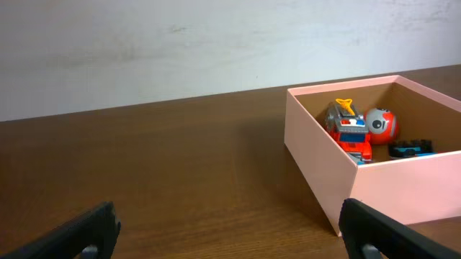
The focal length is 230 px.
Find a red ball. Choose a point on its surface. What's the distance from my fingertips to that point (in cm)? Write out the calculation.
Where the fingertips would meet: at (228, 212), depth ≈ 9.5 cm
Red ball: at (379, 118), depth ≈ 35.7 cm
Ahead = object depth - fingertip depth = 35.7 - 9.5 = 26.2 cm
Right of the fingertips ≈ 23.0 cm
Down from the fingertips ≈ -5.1 cm
Distance = sqrt(ahead^2 + right^2 + down^2) = sqrt(26.2^2 + 23.0^2 + (-5.1)^2) = 35.2 cm
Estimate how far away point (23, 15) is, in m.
0.485
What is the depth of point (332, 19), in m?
0.562
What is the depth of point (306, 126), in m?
0.307
